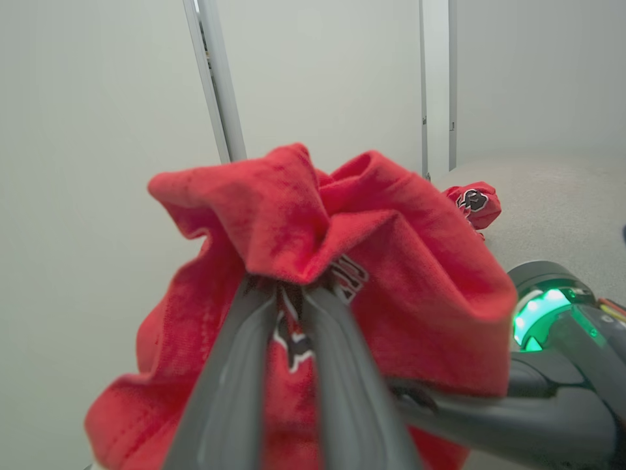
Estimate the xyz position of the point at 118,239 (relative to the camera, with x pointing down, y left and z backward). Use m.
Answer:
(0.010, 0.368, -0.581)

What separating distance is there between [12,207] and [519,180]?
3.595 ft

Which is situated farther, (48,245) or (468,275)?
(48,245)

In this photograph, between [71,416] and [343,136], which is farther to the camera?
[343,136]

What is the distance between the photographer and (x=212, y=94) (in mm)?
678

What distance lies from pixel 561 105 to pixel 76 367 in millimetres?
1522

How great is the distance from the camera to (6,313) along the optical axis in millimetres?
466

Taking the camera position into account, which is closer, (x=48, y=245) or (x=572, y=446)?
(x=572, y=446)

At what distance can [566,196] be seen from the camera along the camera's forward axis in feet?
2.38

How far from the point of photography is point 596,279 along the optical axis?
0.44m

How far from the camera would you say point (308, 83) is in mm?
895

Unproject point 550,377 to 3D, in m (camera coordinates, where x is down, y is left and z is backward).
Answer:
(0.047, -0.078, -0.107)

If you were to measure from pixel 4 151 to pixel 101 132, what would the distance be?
0.468 feet

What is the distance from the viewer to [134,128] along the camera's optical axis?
569 millimetres

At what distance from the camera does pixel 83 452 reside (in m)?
0.59

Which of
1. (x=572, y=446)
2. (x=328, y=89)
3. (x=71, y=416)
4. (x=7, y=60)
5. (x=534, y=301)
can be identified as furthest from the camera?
(x=328, y=89)

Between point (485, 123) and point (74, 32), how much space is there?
132.5 cm

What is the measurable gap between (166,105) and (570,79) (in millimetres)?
1222

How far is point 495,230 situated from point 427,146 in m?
1.04

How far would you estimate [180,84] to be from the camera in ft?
2.04

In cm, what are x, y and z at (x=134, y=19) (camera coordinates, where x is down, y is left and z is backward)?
(-38.7, 32.0, -53.3)

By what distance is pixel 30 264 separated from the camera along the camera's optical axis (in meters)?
0.48

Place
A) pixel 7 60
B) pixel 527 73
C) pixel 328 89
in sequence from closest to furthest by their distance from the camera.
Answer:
1. pixel 7 60
2. pixel 328 89
3. pixel 527 73
